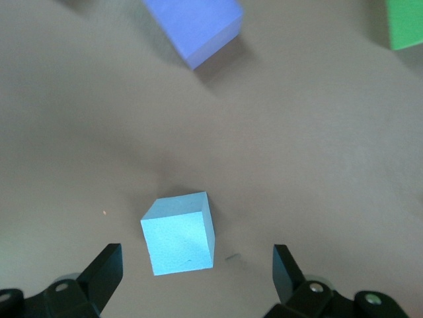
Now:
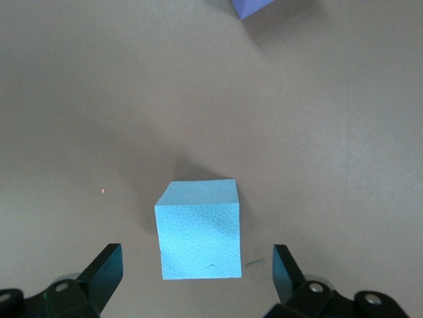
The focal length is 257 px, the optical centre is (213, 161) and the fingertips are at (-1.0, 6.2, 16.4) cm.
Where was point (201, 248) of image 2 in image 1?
[179, 249]
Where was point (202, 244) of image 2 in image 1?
[179, 245]
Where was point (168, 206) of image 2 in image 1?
[151, 219]
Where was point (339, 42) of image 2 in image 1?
[272, 77]
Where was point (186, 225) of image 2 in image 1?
[166, 232]
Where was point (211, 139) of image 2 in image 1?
[183, 162]
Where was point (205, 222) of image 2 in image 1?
[179, 228]
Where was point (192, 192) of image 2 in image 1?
[170, 206]
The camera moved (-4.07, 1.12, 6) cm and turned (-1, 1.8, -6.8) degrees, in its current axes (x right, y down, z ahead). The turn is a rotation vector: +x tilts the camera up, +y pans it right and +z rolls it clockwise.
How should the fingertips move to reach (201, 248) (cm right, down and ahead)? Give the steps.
Same point in image 1: (179, 249)
Lens distortion: small
With the camera's turn undone = (179, 249) rotated by (1, -1.8, 6.8) degrees = (161, 239)
Parallax in x = 161 - 201 = -40 px
Pixels from centre = 161 - 213 = -52 px
Depth = (focal length × move right - pixels from centre × move ahead) / parallax = (257 × (-4.07) - (-52) × 6) / (-40) = (-1045.99 - (-312)) / (-40) = -733.99 / (-40) = 18.3 cm
Right of the camera = (x - centre x) × depth / focal length = (201 - 213) × 18.3 / 257 = -0.9 cm
Down from the camera = (y - centre y) × depth / focal length = (248 - 161) × 18.3 / 257 = 6.2 cm
From the fingertips = (right, down, depth) - fingertips = (-0.9, 6.2, 18.3) - (-1.0, 6.2, 16.4) = (0.1, 0.0, 1.9) cm
Between the fingers? no
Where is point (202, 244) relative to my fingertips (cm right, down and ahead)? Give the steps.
Same point in image 1: (179, 245)
Lens distortion: small
With the camera's turn undone = (179, 245) rotated by (1, -1.8, 6.8) degrees = (162, 235)
Parallax in x = 162 - 202 = -40 px
Pixels from centre = 162 - 213 = -51 px
Depth = (focal length × move right - pixels from centre × move ahead) / parallax = (257 × (-4.07) - (-51) × 6) / (-40) = (-1045.99 - (-306)) / (-40) = -739.99 / (-40) = 18.5 cm
Right of the camera = (x - centre x) × depth / focal length = (202 - 213) × 18.5 / 257 = -0.8 cm
Down from the camera = (y - centre y) × depth / focal length = (244 - 161) × 18.5 / 257 = 6.0 cm
From the fingertips = (right, down, depth) - fingertips = (-0.8, 6.0, 18.5) - (-1.0, 6.2, 16.4) = (0.2, -0.2, 2.1) cm
Between the fingers? no
